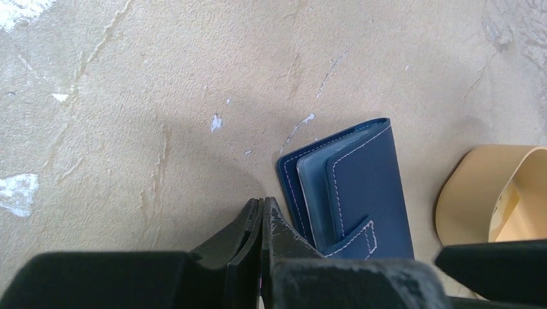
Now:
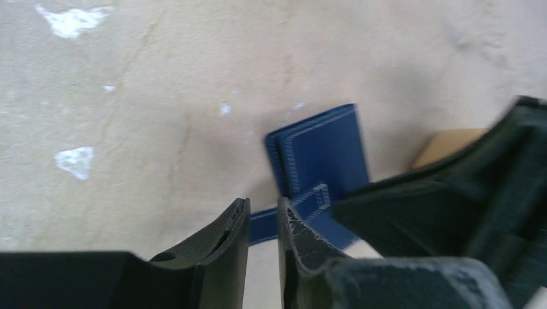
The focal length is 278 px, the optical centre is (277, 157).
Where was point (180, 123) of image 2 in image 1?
[157, 142]
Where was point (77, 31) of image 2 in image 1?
[13, 20]
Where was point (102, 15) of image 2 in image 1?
[49, 1]
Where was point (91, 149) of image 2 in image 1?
[34, 177]
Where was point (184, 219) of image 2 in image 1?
hidden
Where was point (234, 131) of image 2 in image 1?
[227, 150]
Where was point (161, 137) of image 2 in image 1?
[131, 159]
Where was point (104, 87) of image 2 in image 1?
[53, 95]
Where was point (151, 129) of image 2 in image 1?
[118, 150]
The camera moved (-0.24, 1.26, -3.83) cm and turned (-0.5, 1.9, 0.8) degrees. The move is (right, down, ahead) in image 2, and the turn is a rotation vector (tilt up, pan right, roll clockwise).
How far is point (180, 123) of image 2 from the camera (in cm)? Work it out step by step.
In image 1: (157, 142)
Lens distortion: small
Without the rotation = (157, 142) rotated by (0.5, -1.9, -0.8) degrees = (146, 141)
Shift in x = 146 - 180 = -34 px
Pixels from centre = 146 - 277 = -131 px
Depth = (focal length * move right - pixels from centre * move ahead) / shift = (278 * (-0.24) - (-131) * (-3.83)) / (-34) = (-66.72 - 501.73) / (-34) = -568.45 / (-34) = 16.7 cm
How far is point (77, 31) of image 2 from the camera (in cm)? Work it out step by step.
In image 1: (13, 20)
Lens distortion: small
Without the rotation = (13, 20) rotated by (0.5, -1.9, -0.8) degrees = (-8, 16)
Shift in x = -8 - 77 = -85 px
Pixels from centre = -8 - 277 = -285 px
Depth = (focal length * move right - pixels from centre * move ahead) / shift = (278 * (-0.24) - (-285) * (-3.83)) / (-85) = (-66.72 - 1091.55) / (-85) = -1158.27 / (-85) = 13.6 cm
